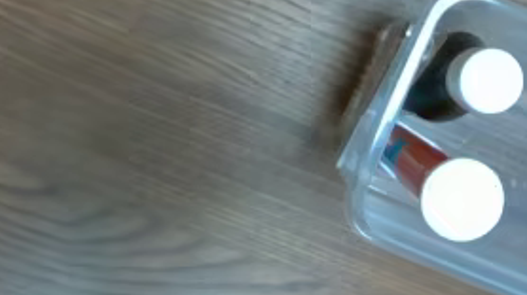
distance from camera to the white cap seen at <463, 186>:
25 centimetres
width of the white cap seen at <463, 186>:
3 centimetres
